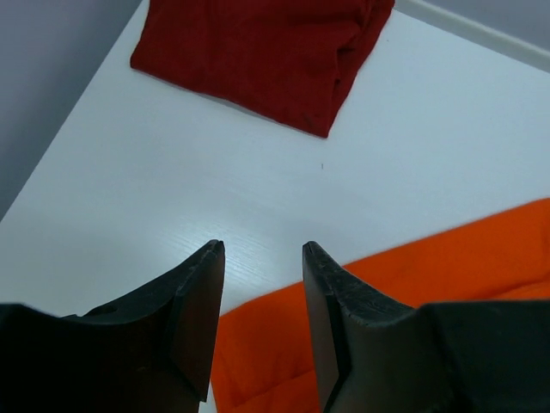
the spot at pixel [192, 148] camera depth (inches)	14.5
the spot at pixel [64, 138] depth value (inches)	14.4
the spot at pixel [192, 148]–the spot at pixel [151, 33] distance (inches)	5.9
